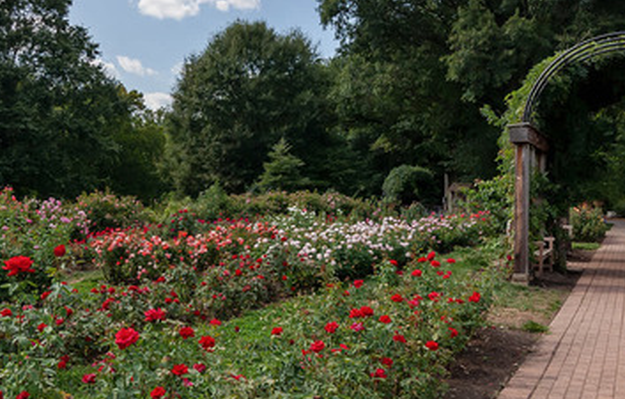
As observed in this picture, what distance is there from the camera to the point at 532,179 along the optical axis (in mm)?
9808

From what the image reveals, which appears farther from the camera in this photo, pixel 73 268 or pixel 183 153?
pixel 183 153

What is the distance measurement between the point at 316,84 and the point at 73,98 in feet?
39.7

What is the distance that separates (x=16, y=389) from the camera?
2185 mm

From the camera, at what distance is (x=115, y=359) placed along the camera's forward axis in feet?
8.55

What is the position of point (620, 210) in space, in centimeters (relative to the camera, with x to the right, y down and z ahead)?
(1699, 41, 3602)

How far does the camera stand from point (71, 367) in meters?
4.07

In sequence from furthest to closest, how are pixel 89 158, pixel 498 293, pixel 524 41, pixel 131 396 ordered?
pixel 89 158 > pixel 524 41 > pixel 498 293 > pixel 131 396

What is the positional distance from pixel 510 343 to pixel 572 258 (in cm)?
883

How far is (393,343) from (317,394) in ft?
3.26

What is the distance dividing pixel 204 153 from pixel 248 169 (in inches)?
85.2

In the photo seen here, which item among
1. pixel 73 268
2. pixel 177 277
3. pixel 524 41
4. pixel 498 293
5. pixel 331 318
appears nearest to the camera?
pixel 331 318

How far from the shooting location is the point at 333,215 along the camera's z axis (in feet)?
47.2

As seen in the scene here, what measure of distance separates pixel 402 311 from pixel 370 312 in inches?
35.2

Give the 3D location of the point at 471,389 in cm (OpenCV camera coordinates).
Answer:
(108, 132, 441)

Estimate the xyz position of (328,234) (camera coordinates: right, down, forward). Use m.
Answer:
(0.17, 0.49, 8.32)

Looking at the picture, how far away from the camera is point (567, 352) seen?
5.62 metres

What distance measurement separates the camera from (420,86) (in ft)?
63.9

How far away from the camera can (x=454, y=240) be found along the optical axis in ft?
41.3

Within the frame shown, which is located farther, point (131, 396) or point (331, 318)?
point (331, 318)

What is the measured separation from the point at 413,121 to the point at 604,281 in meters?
13.1

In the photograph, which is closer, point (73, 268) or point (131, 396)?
point (131, 396)

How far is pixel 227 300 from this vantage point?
610 cm
